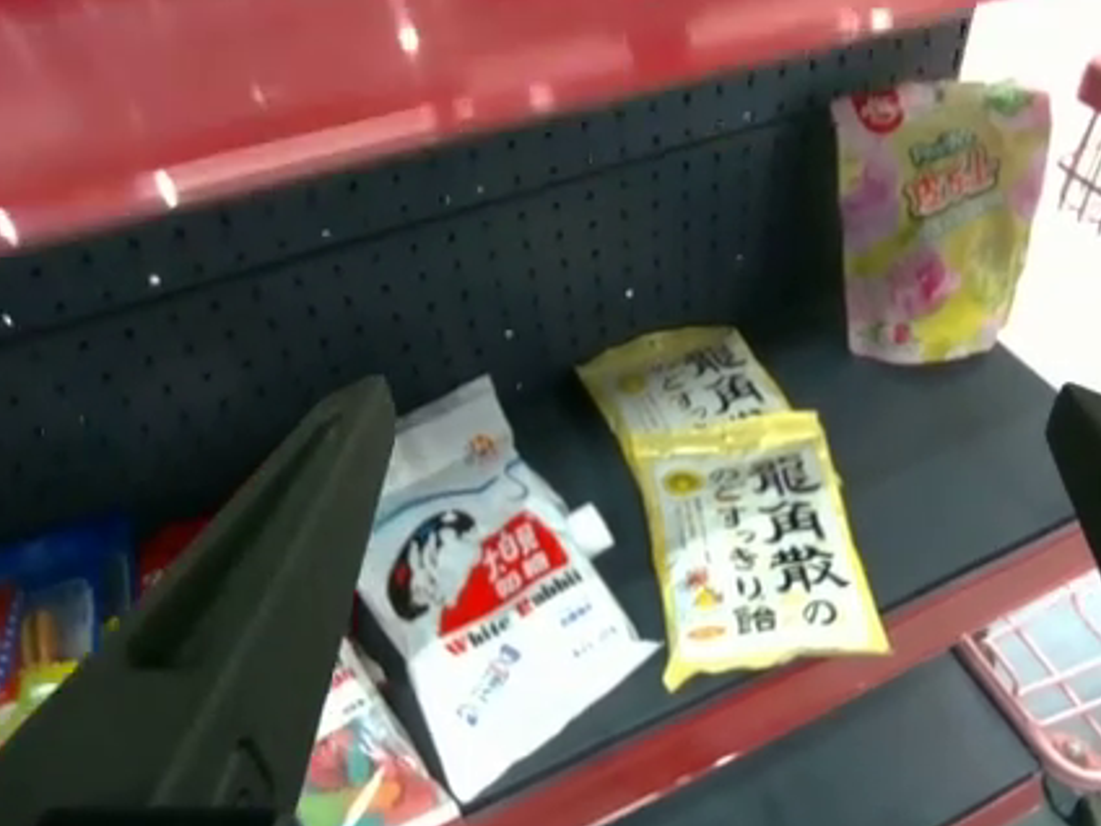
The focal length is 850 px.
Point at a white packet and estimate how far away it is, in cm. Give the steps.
Position in the image: (484, 590)
Endpoints: (391, 638), (567, 527)
Size in pixels = √((567 - 391)² + (638 - 527)²) = 208 px
Physical size ≈ 11.9 cm
Depth = focal length × physical size / size in pixels = 850 × 11.9 / 208 = 48.6 cm
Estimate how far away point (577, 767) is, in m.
0.468
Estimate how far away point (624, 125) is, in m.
0.547
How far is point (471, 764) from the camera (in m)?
0.456
